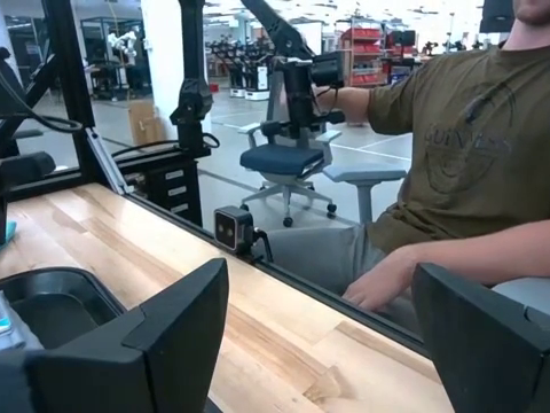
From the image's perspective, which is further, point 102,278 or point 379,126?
point 379,126

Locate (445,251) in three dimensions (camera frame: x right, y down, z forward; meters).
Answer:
(0.215, 0.057, 0.459)

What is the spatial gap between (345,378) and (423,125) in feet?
1.655

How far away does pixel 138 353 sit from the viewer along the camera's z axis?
5.8 centimetres

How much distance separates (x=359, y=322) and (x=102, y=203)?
0.493 m

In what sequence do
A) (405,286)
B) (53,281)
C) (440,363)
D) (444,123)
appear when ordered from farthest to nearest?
(444,123) → (405,286) → (53,281) → (440,363)

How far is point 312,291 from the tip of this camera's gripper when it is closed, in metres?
0.299

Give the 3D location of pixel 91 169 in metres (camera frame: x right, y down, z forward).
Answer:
(-0.365, -0.074, 0.746)

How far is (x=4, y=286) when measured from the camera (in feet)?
1.254

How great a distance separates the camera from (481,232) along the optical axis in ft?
1.852

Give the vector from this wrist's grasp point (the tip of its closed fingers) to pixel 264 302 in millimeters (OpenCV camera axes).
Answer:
(-24, 79, 274)

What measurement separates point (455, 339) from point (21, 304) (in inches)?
16.92

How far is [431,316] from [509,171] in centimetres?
53.1

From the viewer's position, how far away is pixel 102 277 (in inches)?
17.11

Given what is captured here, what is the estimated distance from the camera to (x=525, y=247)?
0.429 meters

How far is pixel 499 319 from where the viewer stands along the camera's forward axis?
6.7cm

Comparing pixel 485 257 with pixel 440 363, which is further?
pixel 485 257

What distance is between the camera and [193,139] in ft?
2.937

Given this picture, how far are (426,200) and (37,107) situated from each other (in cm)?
69.4

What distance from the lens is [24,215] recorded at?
1.991 feet

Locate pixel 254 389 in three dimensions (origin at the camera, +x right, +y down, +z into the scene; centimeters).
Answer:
(-1.5, 13.9, 28.0)

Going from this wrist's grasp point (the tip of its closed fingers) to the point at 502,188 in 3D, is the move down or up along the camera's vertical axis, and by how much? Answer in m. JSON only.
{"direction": "up", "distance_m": 0.046}

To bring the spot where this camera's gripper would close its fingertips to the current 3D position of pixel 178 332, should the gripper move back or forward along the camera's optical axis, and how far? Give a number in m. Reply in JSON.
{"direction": "back", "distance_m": 0.039}

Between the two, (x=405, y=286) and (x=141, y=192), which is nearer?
(x=405, y=286)

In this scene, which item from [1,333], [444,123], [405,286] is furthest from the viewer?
[444,123]

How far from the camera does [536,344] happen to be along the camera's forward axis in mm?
58

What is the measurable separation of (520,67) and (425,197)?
239 mm
